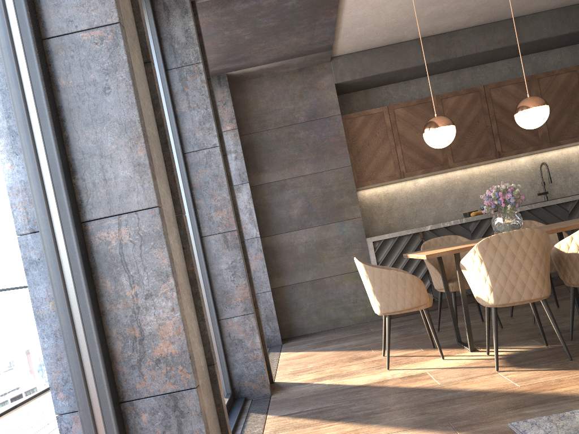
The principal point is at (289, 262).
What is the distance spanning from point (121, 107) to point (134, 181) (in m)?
0.24

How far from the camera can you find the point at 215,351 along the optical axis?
11.2 feet

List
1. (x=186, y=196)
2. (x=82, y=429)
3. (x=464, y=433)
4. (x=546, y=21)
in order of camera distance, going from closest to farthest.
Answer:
(x=82, y=429)
(x=464, y=433)
(x=186, y=196)
(x=546, y=21)

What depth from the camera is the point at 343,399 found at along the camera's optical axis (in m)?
3.14

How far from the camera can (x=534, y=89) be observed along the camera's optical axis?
577 cm

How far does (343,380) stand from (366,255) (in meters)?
2.42

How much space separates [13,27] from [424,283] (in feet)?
15.9

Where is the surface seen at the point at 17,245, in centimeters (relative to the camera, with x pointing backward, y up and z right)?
(-130, 4, -71)

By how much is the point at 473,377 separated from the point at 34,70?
2.76m

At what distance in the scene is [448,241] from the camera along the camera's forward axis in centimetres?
456

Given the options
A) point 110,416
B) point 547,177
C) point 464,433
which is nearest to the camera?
point 110,416

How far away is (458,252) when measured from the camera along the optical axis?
11.5ft

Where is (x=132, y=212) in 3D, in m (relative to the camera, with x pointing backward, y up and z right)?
(-1.62, 0.16, -0.51)

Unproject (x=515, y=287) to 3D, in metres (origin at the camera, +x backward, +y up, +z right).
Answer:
(-2.99, -0.15, 1.36)

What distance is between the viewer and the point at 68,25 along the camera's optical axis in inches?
63.2

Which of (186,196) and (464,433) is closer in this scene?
(464,433)

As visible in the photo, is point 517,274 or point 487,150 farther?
point 487,150

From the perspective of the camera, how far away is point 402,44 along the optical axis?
566 cm

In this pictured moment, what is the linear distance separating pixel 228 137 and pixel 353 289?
2196mm

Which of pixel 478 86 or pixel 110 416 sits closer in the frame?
pixel 110 416

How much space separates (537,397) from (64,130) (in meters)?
2.45

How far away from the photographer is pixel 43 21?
1.61 meters

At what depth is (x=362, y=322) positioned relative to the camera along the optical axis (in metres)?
5.76
